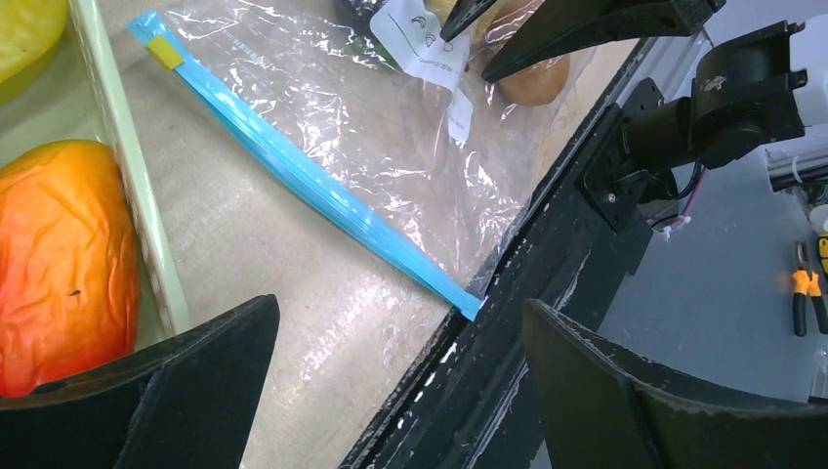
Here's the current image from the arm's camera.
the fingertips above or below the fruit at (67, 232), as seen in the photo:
Below.
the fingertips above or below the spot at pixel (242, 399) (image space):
Above.
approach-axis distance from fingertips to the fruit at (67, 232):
2.6 centimetres.
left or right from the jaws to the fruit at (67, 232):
Left.
